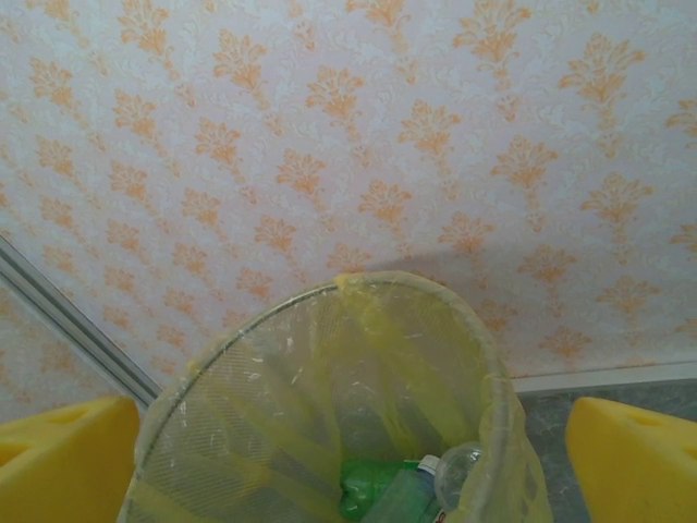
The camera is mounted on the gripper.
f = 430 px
Would the gripper fingertips undershoot the green bottle at 366,478 given a forward move of 37 cm? No.
As seen in the frame, on which horizontal side of the ribbed matt white plastic cap at 427,463 are the fingertips? Left.
In terms of horizontal position, does the gripper sit left of the green bottle at 366,478? Yes.
Does moving the gripper forward 34 cm result in the fingertips stopping short of the ribbed matt white plastic cap at 427,463? No.
